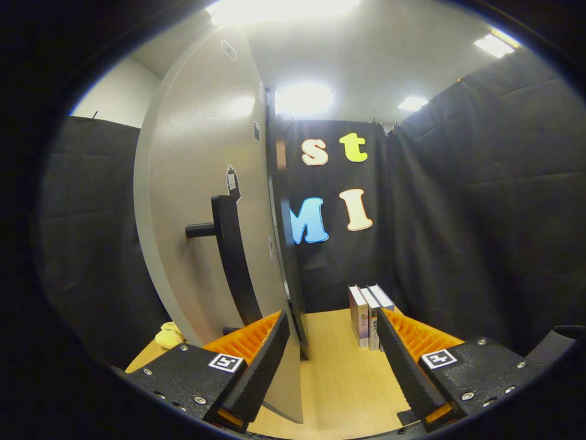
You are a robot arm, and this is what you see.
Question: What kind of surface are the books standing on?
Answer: A light wooden surface

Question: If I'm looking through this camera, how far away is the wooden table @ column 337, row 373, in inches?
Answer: 16.5

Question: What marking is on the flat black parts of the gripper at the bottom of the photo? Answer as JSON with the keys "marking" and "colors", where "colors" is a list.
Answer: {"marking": "square fiducial tags", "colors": ["black", "white"]}

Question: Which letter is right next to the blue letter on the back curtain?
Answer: The letter I

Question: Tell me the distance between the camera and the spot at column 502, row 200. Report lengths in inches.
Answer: 16.0

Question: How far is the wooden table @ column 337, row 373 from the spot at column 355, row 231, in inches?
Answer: 36.0

